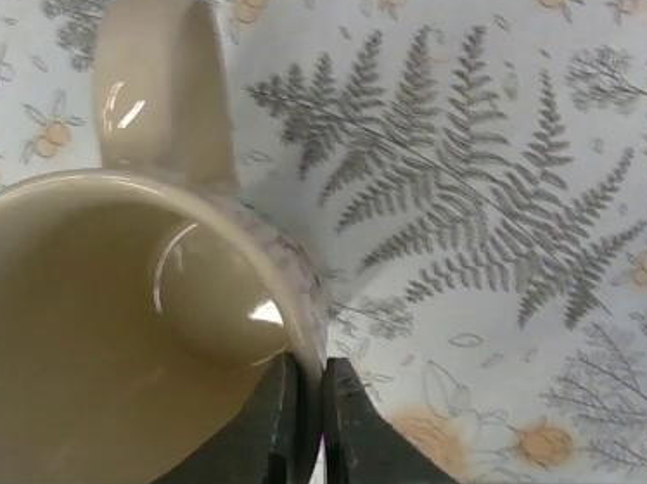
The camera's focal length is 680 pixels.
how much to nudge the hand left or right for the mug at (x=99, y=315)
In centimeters, please. A rough figure will do. left by 6 cm
How far in front of the end effector tip, along its axis, is the mug at (x=99, y=315) in centimeters? A rough figure will do. 4 cm
